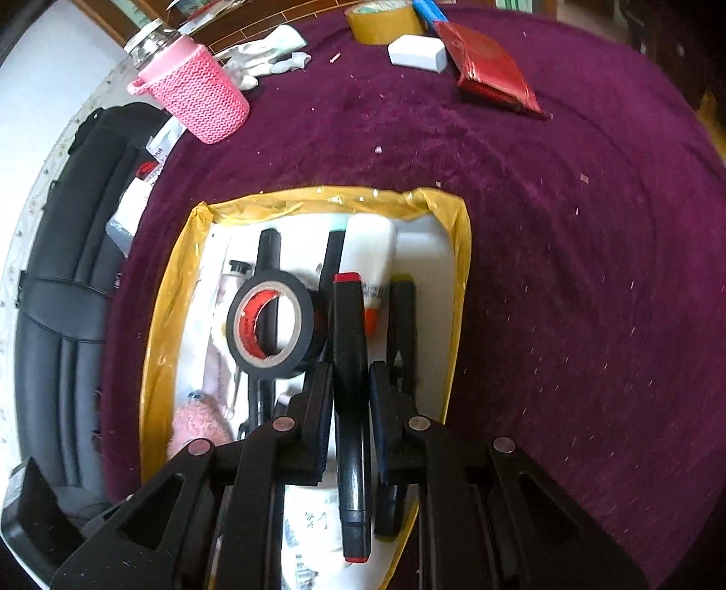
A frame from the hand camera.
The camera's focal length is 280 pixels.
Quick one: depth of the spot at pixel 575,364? 11.9 cm, roughly.
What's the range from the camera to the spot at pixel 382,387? Approximately 9.9 cm.
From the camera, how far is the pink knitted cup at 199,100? Roughly 20.8 cm.
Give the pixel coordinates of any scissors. I'd need a view that shows the scissors, and this one doesn't.
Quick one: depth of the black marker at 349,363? Looks like 11.5 cm.
